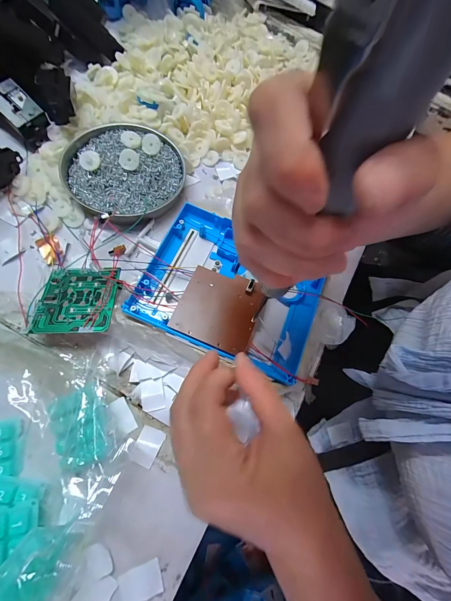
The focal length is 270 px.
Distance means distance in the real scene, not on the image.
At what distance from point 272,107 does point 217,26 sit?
0.455m

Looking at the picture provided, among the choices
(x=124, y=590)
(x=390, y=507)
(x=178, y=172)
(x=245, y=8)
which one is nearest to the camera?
(x=124, y=590)

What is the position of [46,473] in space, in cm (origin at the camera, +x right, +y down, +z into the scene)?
(-14.1, 13.7, 21.7)

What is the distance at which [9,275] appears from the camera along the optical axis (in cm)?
27.6

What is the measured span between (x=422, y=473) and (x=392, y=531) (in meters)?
0.136

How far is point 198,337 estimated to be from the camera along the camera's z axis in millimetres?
244

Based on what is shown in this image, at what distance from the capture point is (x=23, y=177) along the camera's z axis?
30.6 centimetres

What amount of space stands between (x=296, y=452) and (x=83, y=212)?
1.025 ft

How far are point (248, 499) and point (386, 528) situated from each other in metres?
0.238

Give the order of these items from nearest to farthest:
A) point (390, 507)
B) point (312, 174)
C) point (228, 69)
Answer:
point (312, 174) → point (390, 507) → point (228, 69)

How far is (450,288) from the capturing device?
0.763 feet

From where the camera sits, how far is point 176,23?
382 millimetres

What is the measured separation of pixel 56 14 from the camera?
35.5cm

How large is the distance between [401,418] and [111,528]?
238 millimetres

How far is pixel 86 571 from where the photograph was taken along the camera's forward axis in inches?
7.80

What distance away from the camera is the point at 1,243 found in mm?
285

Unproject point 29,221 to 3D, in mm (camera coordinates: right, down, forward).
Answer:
(-215, -86, 301)

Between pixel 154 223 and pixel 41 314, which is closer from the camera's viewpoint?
pixel 41 314

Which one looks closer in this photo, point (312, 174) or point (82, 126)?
point (312, 174)

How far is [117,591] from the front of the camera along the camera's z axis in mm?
198

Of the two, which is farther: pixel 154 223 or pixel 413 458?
pixel 154 223

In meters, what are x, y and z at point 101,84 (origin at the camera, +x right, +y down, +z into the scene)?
(-0.165, -0.287, 0.365)

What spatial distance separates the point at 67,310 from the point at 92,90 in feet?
0.994
